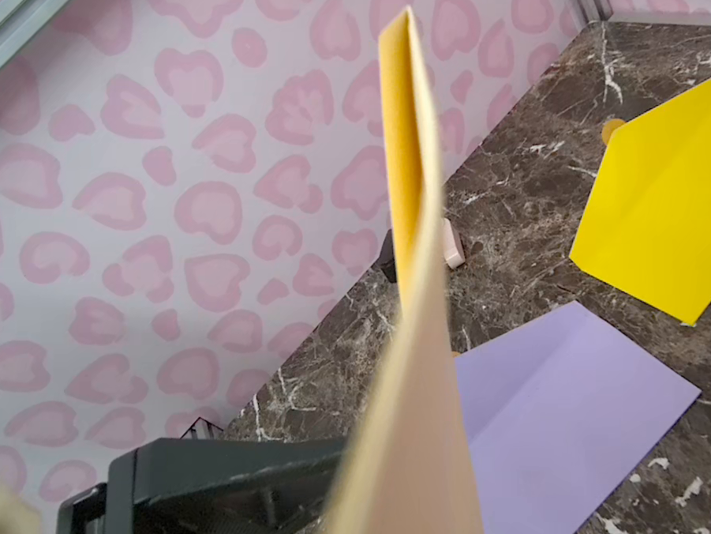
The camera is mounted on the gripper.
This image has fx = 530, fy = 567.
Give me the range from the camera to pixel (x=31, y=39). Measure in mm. 502 millimeters.
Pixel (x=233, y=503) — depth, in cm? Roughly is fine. 16 centimeters.
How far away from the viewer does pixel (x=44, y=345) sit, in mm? 626 millimeters.
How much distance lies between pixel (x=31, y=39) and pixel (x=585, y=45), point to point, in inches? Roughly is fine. 23 inches.
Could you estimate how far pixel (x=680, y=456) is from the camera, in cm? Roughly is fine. 31 centimeters.
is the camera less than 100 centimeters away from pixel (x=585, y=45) Yes.
